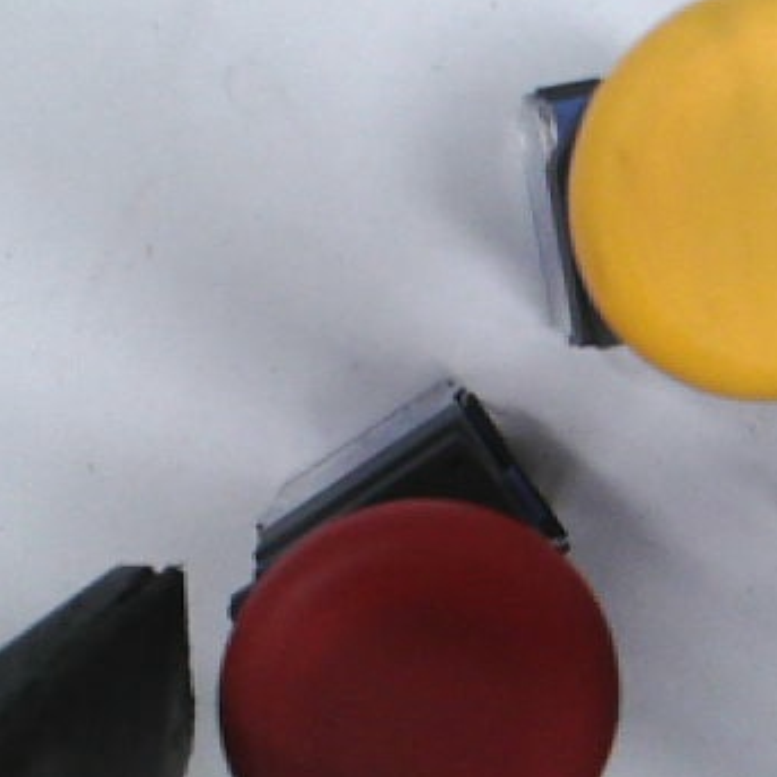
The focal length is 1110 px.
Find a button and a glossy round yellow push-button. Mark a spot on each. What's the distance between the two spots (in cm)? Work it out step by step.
Button: pixel (420, 676), depth: about 10.5 cm
Glossy round yellow push-button: pixel (771, 173), depth: about 10.2 cm
Gap in the image plane: about 5.7 cm
Depth gap = 10.5 - 10.2 = 0.3 cm
Straight-line distance = sqrt(gap in the image plane^2 + depth gap^2) = sqrt(5.7^2 + 0.3^2) = 5.7 cm
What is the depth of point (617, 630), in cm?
18.7
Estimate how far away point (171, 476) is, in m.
0.175
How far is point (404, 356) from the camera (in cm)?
17.6
